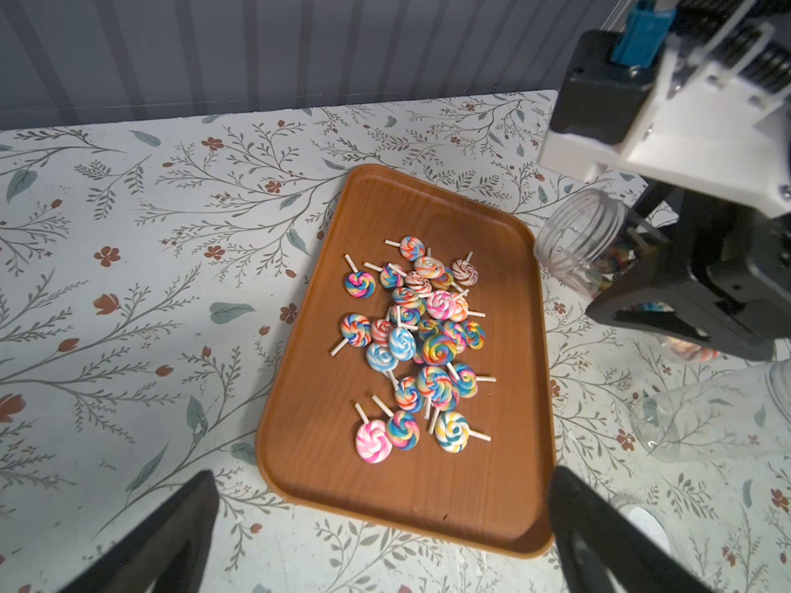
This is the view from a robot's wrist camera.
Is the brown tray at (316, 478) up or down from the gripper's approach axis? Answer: The gripper should go down.
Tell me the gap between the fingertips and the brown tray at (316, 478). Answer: Estimated at 0.144 m.
